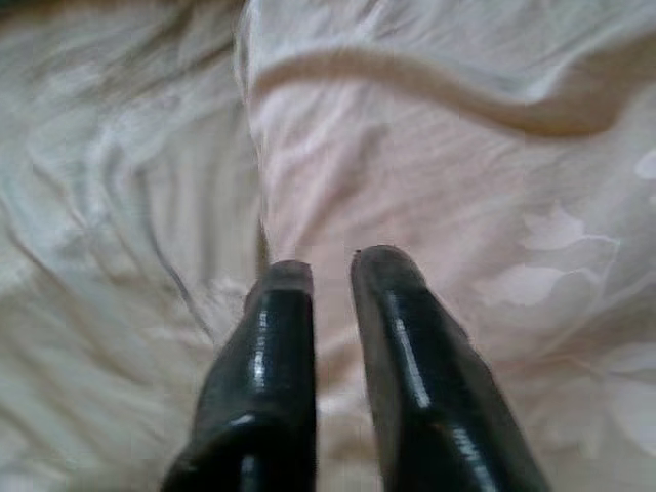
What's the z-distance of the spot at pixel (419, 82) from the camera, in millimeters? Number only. 235
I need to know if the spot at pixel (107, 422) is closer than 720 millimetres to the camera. Yes.
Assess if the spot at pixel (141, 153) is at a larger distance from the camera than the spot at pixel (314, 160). Yes.
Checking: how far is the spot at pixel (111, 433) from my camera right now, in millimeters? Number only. 341
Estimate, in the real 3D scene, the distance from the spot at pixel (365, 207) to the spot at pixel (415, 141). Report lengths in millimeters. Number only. 45
